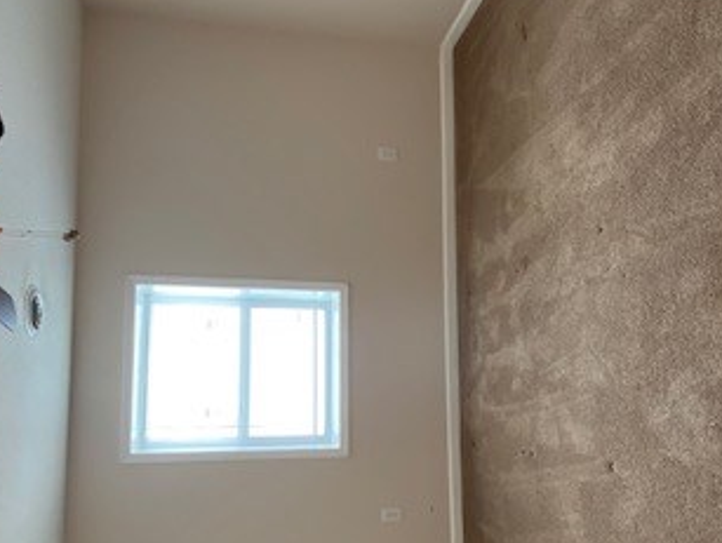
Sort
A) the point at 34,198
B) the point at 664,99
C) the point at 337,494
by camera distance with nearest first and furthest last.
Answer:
the point at 664,99 → the point at 34,198 → the point at 337,494

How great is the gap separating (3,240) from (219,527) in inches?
72.5

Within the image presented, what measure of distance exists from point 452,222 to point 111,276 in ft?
6.57

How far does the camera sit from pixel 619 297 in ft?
7.01

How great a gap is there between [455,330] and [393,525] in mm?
1200

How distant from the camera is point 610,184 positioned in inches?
87.9

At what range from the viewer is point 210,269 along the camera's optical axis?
3.60m

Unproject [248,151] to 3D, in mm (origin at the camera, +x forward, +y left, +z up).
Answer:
(3797, 654, 672)

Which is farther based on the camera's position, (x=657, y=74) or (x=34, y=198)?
(x=34, y=198)

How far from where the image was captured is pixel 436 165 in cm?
400

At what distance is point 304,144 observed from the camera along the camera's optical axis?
3.87 m

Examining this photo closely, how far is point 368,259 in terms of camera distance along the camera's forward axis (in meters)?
3.79

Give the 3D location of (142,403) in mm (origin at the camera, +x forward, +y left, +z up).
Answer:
(3492, 1229, -765)

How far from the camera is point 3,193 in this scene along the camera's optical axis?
2.42m

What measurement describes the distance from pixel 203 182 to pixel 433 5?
1.66 meters

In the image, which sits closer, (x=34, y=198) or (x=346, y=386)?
(x=34, y=198)

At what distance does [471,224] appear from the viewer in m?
3.58

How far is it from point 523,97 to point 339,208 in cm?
128

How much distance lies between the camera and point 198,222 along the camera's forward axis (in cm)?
364

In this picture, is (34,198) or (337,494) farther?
(337,494)

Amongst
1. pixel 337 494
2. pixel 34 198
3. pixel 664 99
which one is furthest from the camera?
pixel 337 494

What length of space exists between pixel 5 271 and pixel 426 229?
2.30 m

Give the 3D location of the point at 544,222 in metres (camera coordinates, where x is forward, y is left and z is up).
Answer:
(2.70, -0.79, 0.19)
